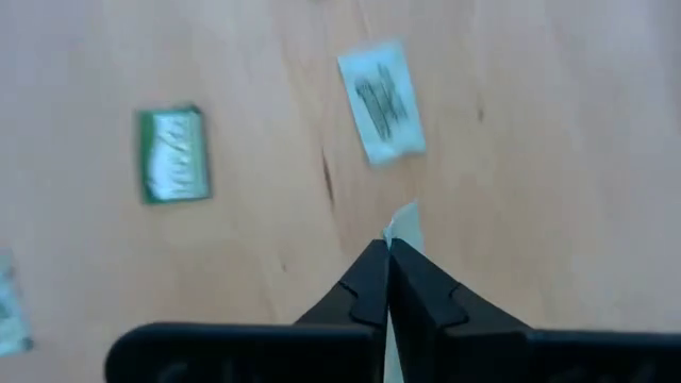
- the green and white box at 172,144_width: 0.038 m.
